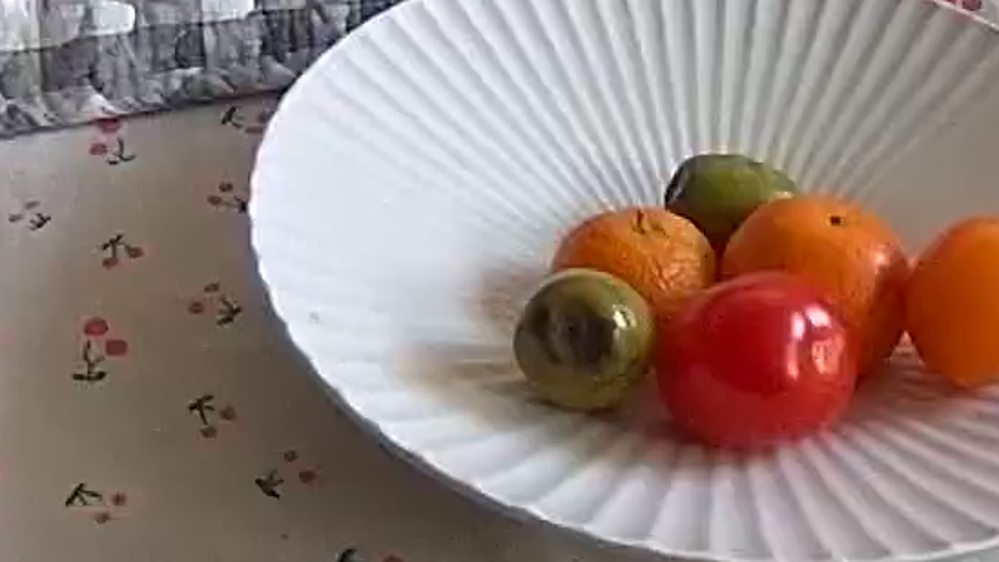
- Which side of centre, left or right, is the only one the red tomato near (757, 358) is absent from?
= left
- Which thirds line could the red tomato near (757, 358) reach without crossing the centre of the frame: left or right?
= right
